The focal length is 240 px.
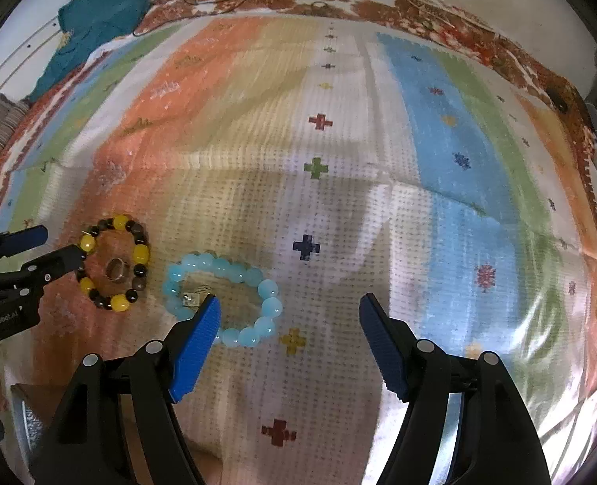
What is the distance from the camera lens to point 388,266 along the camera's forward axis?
14.2 cm

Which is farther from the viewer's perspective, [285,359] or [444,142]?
[444,142]

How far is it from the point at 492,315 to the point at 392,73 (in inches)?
11.38

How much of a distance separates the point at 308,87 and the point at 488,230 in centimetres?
21.5

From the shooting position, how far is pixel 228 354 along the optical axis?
0.416ft

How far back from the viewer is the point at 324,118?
0.189 m

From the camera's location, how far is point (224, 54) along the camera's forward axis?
0.798ft

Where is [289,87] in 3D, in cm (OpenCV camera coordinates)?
(-0.9, -15.7, 20.8)

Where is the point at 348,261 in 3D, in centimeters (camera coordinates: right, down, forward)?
(3.0, 1.1, 14.5)

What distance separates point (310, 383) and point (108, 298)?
0.148m

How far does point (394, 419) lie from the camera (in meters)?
0.104

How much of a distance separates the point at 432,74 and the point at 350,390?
15.52 inches

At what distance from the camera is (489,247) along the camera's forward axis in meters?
0.151

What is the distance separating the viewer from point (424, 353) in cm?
6.9

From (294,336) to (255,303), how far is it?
30 millimetres

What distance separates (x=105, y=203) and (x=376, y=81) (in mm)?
306

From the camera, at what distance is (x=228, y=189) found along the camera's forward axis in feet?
0.534

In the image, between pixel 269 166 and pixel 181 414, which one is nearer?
pixel 181 414

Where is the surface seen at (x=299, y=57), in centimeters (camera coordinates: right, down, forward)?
(0.3, -23.1, 23.8)

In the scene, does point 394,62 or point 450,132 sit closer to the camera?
point 450,132

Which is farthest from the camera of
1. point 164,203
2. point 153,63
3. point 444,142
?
point 153,63

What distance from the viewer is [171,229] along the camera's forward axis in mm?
153

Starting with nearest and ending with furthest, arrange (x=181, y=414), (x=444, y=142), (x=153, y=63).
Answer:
1. (x=181, y=414)
2. (x=444, y=142)
3. (x=153, y=63)
